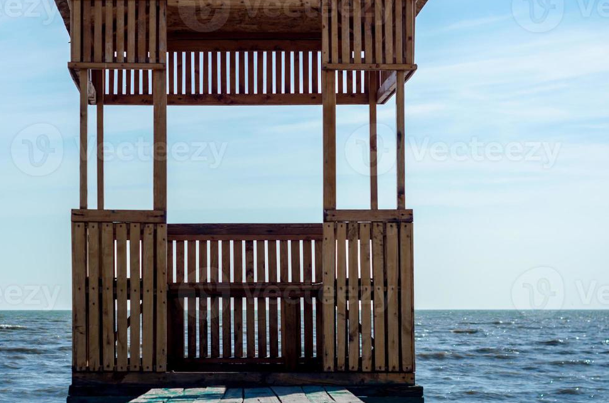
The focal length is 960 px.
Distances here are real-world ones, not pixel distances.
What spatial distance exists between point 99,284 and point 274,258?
7.33ft

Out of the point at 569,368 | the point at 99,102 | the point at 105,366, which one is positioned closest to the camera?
the point at 105,366

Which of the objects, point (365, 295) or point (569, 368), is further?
point (569, 368)

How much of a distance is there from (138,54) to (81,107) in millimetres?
812

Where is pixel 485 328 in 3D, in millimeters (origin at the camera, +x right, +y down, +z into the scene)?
(12538, 8804, 67586)

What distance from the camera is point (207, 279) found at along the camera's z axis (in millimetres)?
10897

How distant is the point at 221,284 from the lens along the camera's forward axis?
424 inches

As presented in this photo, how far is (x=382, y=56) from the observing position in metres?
10.0

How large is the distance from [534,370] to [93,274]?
25473 mm

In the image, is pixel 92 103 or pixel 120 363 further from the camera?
pixel 92 103

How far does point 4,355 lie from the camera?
35418 millimetres

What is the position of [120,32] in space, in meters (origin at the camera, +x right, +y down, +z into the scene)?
(-1.93, -1.76, 9.88)

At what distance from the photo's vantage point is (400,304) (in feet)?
32.5

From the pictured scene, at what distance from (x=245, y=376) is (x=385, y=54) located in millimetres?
3616

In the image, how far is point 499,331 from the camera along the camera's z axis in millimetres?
63128

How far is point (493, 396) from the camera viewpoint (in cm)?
2415

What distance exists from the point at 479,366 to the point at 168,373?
24533 millimetres

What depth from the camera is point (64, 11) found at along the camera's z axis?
1037 cm

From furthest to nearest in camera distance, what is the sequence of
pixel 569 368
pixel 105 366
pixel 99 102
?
pixel 569 368
pixel 99 102
pixel 105 366

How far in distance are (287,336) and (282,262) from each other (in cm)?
90

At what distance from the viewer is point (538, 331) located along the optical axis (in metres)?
65.2

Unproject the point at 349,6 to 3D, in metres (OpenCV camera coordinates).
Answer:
(0.47, -2.05, 10.02)

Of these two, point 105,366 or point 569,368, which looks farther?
point 569,368
